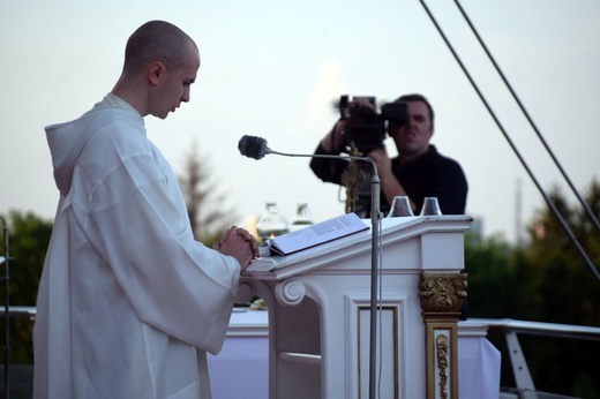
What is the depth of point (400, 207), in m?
8.062
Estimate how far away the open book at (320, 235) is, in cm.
675.4
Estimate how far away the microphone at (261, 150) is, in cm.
644.9
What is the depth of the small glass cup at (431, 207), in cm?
788.3
